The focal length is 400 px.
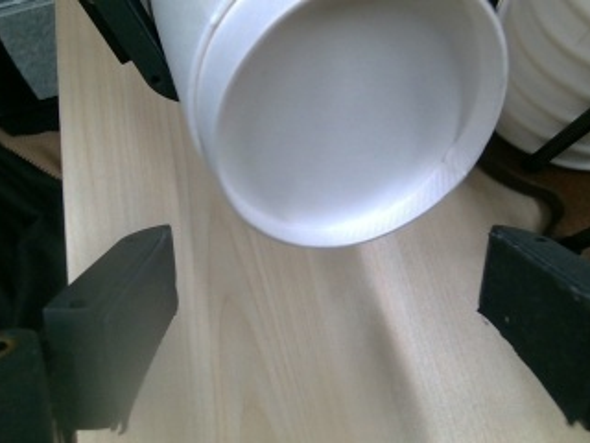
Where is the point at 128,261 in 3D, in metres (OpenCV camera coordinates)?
(-0.032, 0.008, 0.076)

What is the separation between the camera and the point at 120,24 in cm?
11.0

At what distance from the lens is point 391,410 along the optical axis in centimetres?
15.6

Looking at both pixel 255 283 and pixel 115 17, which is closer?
pixel 115 17

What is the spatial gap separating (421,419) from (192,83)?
14.7cm

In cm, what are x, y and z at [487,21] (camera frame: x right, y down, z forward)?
(3.2, -3.4, 6.7)

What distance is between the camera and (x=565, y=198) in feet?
0.548

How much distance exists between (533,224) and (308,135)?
14.1 cm

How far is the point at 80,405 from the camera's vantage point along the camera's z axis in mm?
62

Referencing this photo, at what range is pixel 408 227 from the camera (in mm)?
179

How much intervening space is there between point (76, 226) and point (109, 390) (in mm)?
146

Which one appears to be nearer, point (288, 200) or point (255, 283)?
point (288, 200)

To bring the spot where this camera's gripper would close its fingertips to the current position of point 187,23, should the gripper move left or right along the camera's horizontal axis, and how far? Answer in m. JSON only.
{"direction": "left", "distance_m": 0.028}

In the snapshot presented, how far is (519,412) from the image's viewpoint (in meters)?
0.153

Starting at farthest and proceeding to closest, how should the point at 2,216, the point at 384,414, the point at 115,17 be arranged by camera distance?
1. the point at 2,216
2. the point at 384,414
3. the point at 115,17

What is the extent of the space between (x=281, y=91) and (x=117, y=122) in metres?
0.161

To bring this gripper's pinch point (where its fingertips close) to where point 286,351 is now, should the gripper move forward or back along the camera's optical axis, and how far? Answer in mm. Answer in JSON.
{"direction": "forward", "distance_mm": 53}

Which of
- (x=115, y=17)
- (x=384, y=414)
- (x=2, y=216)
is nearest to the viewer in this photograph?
(x=115, y=17)

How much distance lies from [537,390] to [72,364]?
0.543ft

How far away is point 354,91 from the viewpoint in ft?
0.248

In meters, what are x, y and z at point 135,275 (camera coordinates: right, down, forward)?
(-0.029, 0.010, 0.072)

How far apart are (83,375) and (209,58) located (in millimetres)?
55

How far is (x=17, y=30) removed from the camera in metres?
1.084

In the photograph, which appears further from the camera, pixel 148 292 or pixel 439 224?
pixel 439 224

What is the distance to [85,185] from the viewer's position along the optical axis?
193 mm

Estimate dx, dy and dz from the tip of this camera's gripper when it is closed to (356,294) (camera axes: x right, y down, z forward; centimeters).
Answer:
(1.8, 2.3, 5.8)

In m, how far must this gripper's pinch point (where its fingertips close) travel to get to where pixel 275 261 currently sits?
0.067
